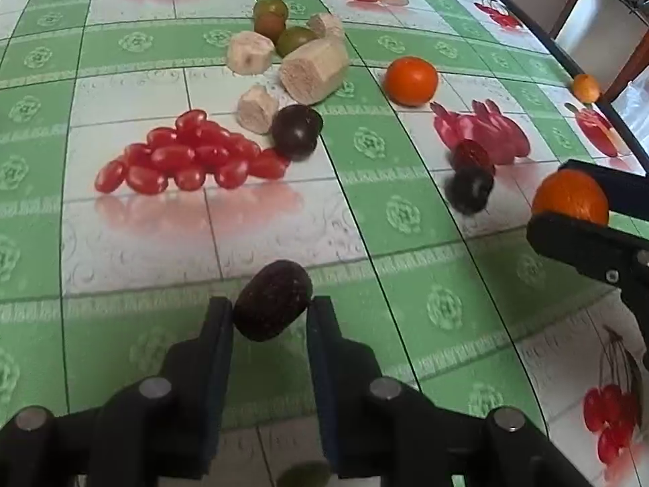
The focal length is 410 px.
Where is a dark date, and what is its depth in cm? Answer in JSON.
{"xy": [271, 299], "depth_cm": 12.0}
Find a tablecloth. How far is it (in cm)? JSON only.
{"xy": [139, 237], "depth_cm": 17.0}
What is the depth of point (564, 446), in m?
0.132
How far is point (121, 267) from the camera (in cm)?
16.1
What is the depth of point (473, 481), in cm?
6.2
